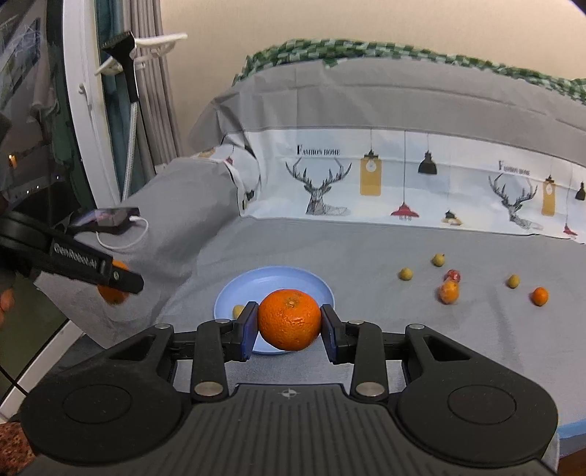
The surface at (349, 70) appears at a camera distance of 670mm.
Out of the surface at (226, 112) and the surface at (111, 182), the one further from the camera is the surface at (111, 182).
The z-distance from the camera to the surface at (152, 299) is 436mm.
The distance from the camera to the surface at (136, 186) comes out to 936mm.
The depth of the surface at (231, 141) is 837mm.
As the crow flies, the surface at (226, 112) to the surface at (111, 182) is 651mm.
Along the camera's viewing axis, the surface at (480, 111) is 579mm out.
From the surface at (349, 70) to the surface at (231, 141) it is 436mm.
